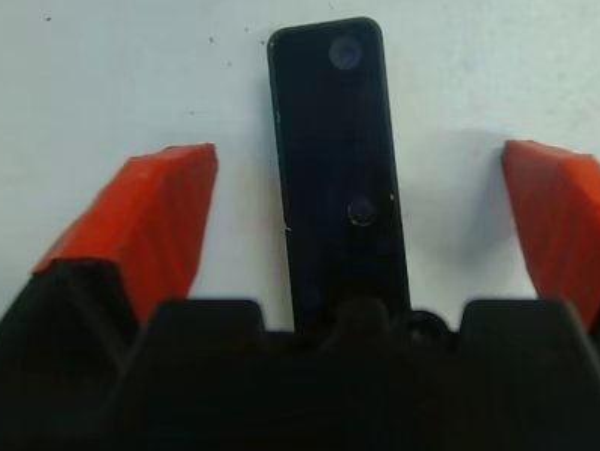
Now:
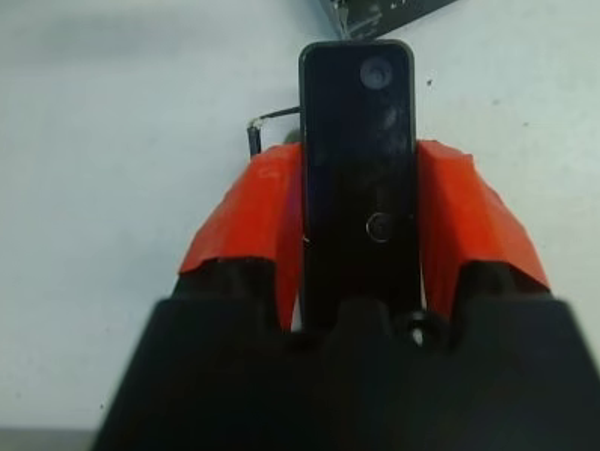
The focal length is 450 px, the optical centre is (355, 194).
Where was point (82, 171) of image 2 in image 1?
out of view
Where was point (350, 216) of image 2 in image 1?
moved
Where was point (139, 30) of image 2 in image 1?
out of view
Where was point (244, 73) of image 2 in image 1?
out of view
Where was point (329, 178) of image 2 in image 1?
moved
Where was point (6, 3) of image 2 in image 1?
out of view
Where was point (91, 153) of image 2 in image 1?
out of view
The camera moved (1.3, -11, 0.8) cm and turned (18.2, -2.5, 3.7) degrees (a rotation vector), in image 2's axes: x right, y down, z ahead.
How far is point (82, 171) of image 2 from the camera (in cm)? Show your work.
In image 1: out of view, so can't triangulate
Depth ≈ 16.8 cm
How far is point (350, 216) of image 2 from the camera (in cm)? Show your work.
In image 1: it moved, so can't triangulate
Depth ≈ 11.3 cm
